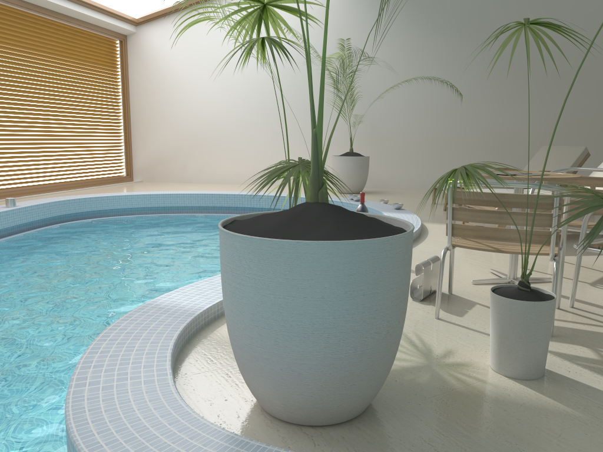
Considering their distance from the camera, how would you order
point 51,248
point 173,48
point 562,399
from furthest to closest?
point 173,48, point 51,248, point 562,399

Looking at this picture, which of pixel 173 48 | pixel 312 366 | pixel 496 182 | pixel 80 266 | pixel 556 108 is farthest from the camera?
pixel 173 48

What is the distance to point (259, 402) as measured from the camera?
1.75 metres

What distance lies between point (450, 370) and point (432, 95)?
319 inches

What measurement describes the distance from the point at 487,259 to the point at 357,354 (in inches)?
114

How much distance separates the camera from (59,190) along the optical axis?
9.03 m

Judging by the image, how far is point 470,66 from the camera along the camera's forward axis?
30.3ft

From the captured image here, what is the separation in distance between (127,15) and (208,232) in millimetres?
6068

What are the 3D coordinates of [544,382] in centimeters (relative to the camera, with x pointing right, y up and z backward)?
(95, -61, -203)

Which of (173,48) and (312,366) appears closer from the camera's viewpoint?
(312,366)

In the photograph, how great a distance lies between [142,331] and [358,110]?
8.16 m

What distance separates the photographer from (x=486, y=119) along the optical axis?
9308mm

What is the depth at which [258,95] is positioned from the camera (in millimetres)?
10267

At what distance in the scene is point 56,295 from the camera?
3.96 m

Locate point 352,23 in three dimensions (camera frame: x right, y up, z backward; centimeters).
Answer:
(94, 373, -962)

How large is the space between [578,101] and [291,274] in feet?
29.8

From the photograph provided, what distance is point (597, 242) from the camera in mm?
3088

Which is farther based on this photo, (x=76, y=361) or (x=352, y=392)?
(x=76, y=361)

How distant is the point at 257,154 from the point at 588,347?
861cm

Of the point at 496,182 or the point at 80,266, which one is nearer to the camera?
the point at 496,182

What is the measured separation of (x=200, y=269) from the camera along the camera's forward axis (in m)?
4.79

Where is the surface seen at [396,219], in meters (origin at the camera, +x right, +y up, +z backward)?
(0.35, 0.02, -1.90)

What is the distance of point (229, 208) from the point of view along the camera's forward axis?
8.29 metres
